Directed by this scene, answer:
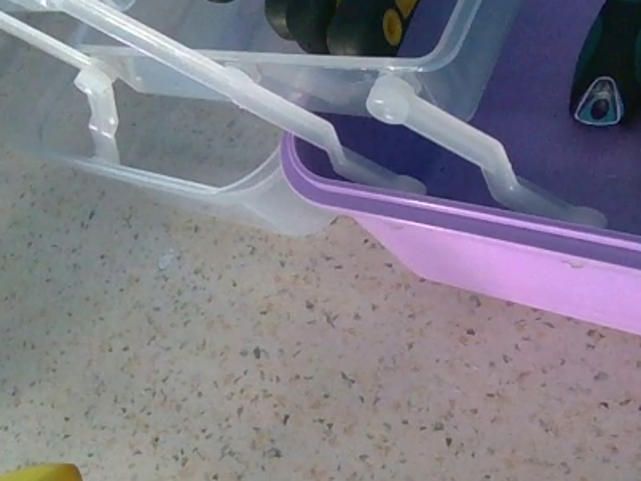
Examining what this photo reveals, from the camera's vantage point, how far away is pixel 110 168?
23.3 centimetres

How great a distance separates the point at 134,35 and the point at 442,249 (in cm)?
9.3

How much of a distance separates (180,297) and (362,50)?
15.4 cm

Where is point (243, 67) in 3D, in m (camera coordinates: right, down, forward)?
(-0.018, -0.042, 0.155)

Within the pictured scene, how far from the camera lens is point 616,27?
19.8 centimetres

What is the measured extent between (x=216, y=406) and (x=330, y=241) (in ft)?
0.25

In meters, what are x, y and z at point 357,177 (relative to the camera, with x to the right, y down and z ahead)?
(0.010, -0.016, 0.161)

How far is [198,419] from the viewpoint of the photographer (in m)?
0.23

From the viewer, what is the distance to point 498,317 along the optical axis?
19.5 cm

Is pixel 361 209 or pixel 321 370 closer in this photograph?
pixel 361 209

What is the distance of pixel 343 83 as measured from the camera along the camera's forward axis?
5.57 inches

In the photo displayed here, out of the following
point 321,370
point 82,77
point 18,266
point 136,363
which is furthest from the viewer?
point 18,266

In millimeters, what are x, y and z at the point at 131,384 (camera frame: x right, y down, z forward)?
(-76, 59, 259)

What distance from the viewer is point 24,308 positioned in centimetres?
31.5

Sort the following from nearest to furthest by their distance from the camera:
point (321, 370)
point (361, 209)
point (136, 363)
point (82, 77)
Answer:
point (361, 209) < point (82, 77) < point (321, 370) < point (136, 363)

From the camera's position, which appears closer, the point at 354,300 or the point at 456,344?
the point at 456,344

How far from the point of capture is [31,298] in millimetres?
316

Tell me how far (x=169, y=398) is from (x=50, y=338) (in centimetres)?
8.4

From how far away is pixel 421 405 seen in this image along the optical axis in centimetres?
19.4

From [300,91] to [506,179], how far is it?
54mm

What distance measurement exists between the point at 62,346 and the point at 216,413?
0.317 ft

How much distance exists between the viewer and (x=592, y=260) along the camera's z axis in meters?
0.12
